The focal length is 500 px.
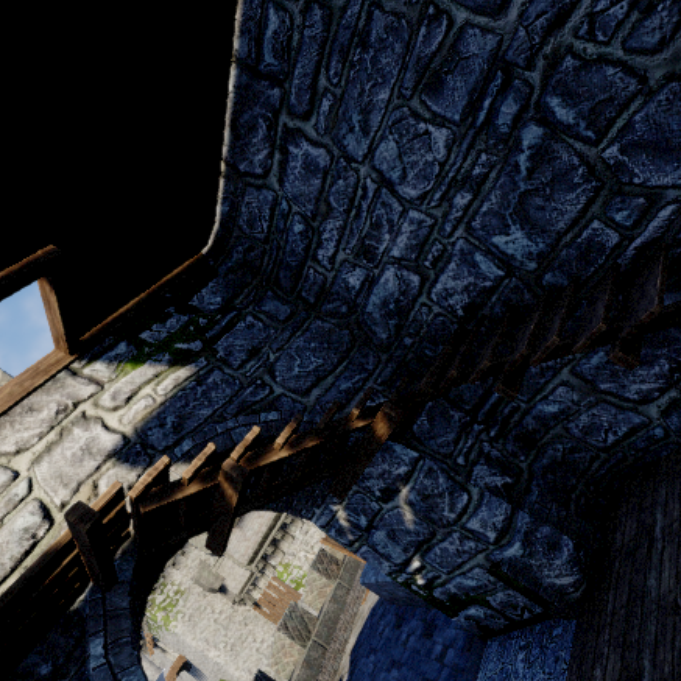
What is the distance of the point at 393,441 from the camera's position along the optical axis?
5.63 m

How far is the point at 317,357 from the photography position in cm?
612

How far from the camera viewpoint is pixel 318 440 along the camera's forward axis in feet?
13.9

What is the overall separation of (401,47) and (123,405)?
13.6ft

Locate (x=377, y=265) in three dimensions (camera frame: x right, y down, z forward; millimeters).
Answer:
(429, -828, 5743)

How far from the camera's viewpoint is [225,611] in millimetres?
34718

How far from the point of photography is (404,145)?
4821 mm

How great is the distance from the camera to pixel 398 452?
17.2 feet

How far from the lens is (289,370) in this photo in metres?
5.88

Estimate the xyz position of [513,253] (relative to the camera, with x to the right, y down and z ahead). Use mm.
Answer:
(1675, -827, 4888)

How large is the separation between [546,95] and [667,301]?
6.79 ft

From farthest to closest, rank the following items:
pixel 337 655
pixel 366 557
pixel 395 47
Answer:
pixel 337 655 → pixel 366 557 → pixel 395 47

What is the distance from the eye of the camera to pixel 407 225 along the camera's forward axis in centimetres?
527

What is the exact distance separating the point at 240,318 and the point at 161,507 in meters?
3.01

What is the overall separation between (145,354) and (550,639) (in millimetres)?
5420

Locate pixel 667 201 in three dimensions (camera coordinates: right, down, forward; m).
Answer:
(2.60, -1.09, 4.03)

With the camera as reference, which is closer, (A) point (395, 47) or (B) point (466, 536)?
(A) point (395, 47)

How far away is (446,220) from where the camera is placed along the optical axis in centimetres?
503

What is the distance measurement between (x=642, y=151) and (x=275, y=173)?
354 centimetres

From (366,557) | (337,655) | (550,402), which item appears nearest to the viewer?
(550,402)

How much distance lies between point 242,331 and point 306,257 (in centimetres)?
118

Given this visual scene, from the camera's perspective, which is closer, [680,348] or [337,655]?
[680,348]

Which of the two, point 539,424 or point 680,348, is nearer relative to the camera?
point 680,348
